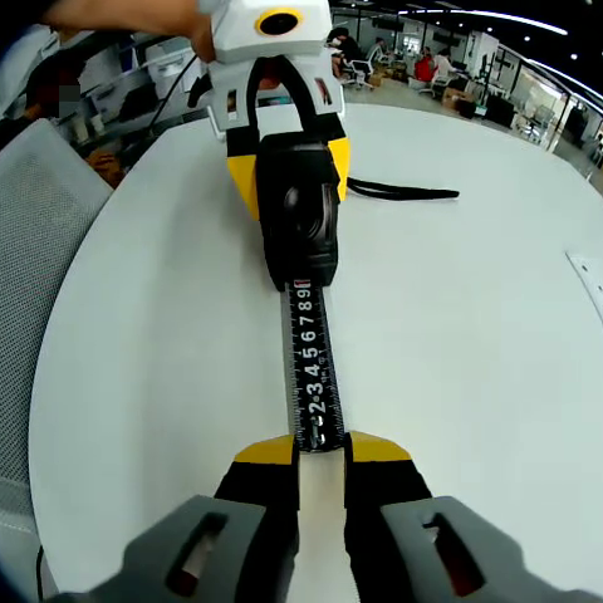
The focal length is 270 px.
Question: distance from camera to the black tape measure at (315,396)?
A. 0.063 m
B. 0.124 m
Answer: B. 0.124 m

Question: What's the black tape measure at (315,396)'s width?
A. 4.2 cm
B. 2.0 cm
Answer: B. 2.0 cm

